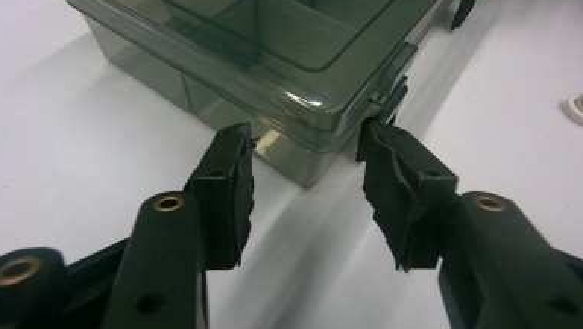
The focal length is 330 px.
How distant is the box seen at (286, 28) from pixel (316, 250)?
3.2 inches
Which one is closer to the lens, pixel (545, 41) or the box seen at (286, 28), in this image?
the box seen at (286, 28)
Guess how far pixel (390, 55) is from the lens.
4.3 inches
camera to pixel (316, 250) distance pls
4.8 inches
Between pixel (390, 55) and pixel (18, 206), what's the distance?
5.8 inches
What distance separates pixel (81, 243) from pixel (125, 158)?
1.5 inches
Which is the more distant of pixel (125, 158) and pixel (427, 220)?
pixel (125, 158)
